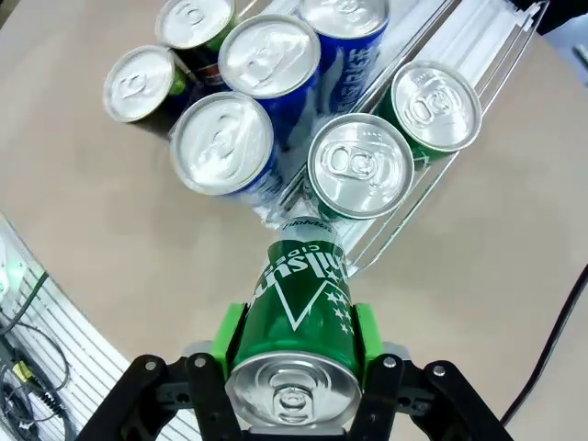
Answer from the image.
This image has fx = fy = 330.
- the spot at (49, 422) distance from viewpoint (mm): 485
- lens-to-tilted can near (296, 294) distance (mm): 119
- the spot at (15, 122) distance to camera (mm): 324
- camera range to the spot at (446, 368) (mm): 95
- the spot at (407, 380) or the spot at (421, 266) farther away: spot at (421, 266)
